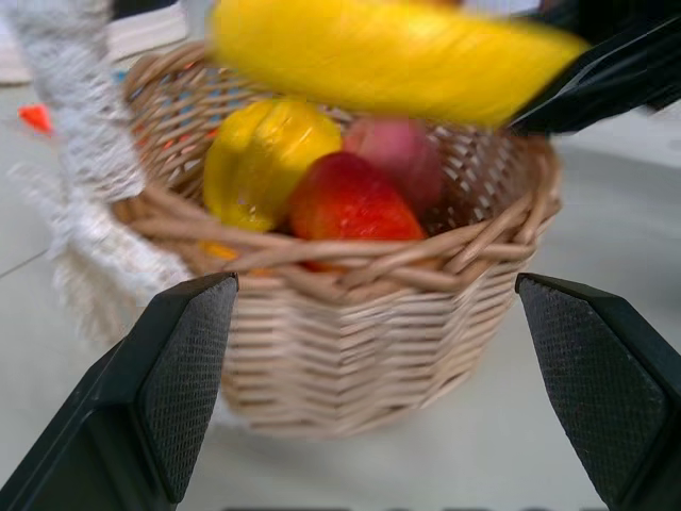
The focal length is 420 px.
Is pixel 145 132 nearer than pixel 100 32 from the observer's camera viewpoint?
No

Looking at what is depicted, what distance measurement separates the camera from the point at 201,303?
0.080 metres

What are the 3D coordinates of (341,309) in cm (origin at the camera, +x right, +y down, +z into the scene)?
(0.0, 1.4, 11.4)

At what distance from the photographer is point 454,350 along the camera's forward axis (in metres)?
0.156

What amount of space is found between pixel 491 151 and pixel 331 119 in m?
0.100

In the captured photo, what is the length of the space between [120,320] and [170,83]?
131 millimetres

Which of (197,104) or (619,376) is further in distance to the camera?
(197,104)

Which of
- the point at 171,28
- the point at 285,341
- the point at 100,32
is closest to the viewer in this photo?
the point at 100,32

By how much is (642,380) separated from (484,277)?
0.069 m

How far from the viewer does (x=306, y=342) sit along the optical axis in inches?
4.88

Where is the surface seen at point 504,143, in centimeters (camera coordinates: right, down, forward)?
(7.9, -5.5, 20.3)

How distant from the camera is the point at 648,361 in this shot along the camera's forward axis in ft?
0.204

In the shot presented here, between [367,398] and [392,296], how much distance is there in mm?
54

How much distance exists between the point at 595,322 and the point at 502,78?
0.081 metres

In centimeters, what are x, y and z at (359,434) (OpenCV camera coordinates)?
(0.8, 7.4, 17.4)

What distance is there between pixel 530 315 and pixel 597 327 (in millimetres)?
25

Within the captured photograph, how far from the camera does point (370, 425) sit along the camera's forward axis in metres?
0.165

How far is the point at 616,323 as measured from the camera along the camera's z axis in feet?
0.230

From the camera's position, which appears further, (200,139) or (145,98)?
(200,139)

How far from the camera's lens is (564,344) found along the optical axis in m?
0.083

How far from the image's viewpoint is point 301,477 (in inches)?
6.34

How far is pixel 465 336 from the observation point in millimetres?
155

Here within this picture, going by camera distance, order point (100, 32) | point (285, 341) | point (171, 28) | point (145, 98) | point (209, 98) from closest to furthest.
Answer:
point (100, 32) < point (285, 341) < point (145, 98) < point (209, 98) < point (171, 28)
